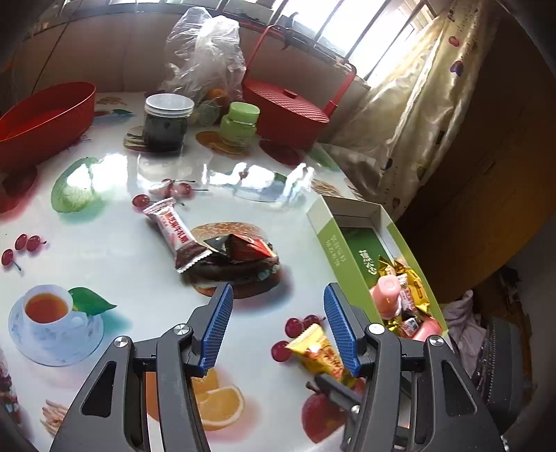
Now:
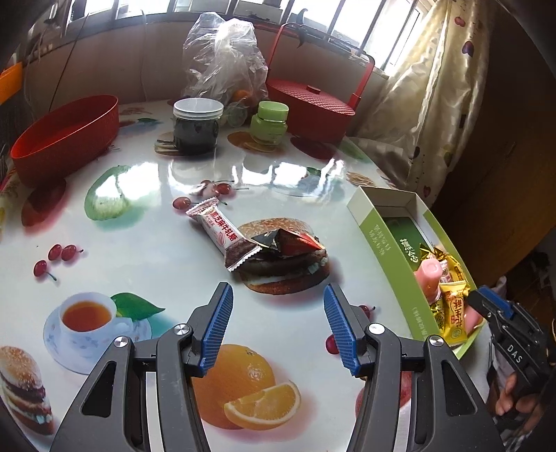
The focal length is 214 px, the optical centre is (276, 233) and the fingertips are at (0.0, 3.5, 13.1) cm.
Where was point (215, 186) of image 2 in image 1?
[176, 185]
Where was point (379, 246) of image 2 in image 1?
[335, 257]
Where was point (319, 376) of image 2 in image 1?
[263, 382]
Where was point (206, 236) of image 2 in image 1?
[160, 236]
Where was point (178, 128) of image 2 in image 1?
[148, 123]
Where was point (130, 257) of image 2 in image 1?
[89, 252]
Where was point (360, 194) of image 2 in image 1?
[320, 203]
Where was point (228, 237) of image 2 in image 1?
[180, 239]
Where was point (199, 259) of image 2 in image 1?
[151, 259]
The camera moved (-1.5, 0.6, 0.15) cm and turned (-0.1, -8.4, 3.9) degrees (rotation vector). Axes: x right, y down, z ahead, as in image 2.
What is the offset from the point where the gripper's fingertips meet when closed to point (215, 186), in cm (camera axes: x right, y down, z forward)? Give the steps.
In image 1: (176, 185)
Lens distortion: too large to triangulate
Depth by eye ≈ 23.2 cm
Right of the camera ≈ -6.8 cm
Down from the camera ≈ -5.3 cm
Offset = (right, down, depth) − fingertips = (-6.8, -5.3, 23.2) − (0.0, 3.5, 13.1) = (-6.8, -8.8, 10.1) cm
Between the fingers? no
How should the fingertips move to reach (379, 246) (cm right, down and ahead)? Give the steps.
In image 1: (335, 257)
Lens distortion: small
Corrected for the turn = (335, 257) rotated by (0.1, 8.4, -3.9) degrees = (372, 253)
Disparity in x = 372 − 379 = -7 px, too small to triangulate
Depth by eye ≈ 22.8 cm
Right of the camera ≈ 12.1 cm
Down from the camera ≈ 1.5 cm
Offset = (right, down, depth) − fingertips = (12.1, 1.5, 22.8) − (0.0, 3.5, 13.1) = (12.1, -2.0, 9.7) cm
Between the fingers? no
